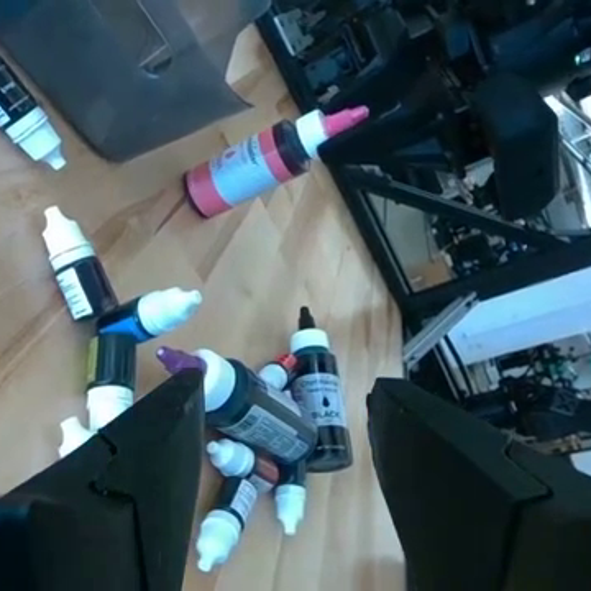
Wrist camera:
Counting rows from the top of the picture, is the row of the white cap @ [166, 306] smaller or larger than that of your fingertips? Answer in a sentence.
The row number is smaller for the white cap @ [166, 306].
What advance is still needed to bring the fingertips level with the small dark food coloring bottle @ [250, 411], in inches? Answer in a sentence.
Only counting the approach direction, the small dark food coloring bottle @ [250, 411] is forward of the fingertip plane by 3.7 in.
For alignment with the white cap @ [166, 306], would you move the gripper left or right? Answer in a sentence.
In this image, the white cap @ [166, 306] sits on the gripper's left.
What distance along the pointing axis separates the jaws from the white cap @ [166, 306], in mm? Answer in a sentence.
To be level with the white cap @ [166, 306], the gripper must still advance 74 mm.
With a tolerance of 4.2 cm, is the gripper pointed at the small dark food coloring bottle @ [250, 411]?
no
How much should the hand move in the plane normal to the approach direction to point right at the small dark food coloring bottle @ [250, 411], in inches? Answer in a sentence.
It's 0.3 in left and 2.5 in down in the gripper's frame.
